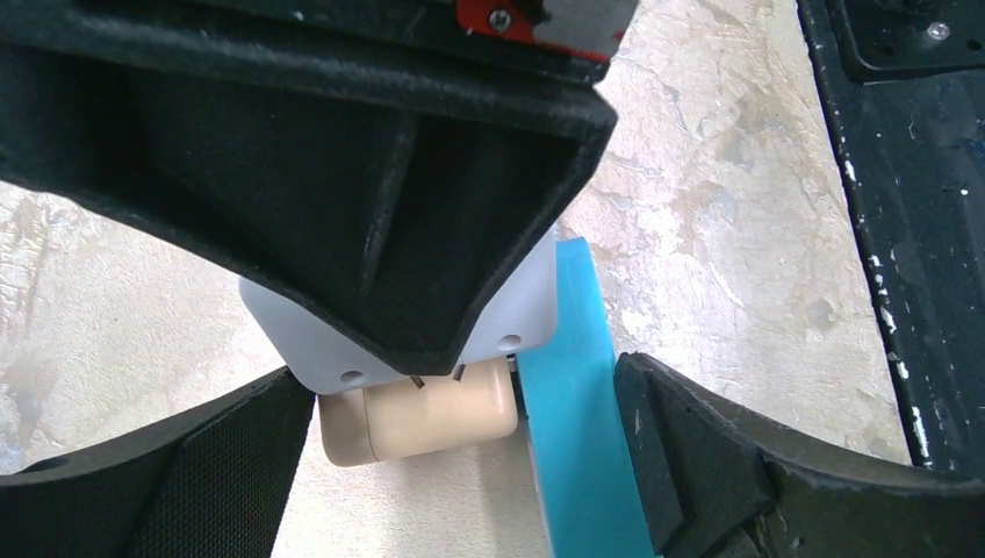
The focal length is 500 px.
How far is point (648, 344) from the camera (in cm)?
20.6
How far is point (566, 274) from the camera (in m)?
0.16
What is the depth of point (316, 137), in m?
0.07
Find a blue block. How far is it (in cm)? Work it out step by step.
Position in the image: (583, 467)
Endpoints: (528, 414), (614, 397)
Size in the image = √((614 - 528)² + (414 - 397)²) = 88 px
Actual size ≈ 2.7 cm
Depth = focal length · actual size / size in the image = 500 · 2.7 / 88 = 15.3 cm
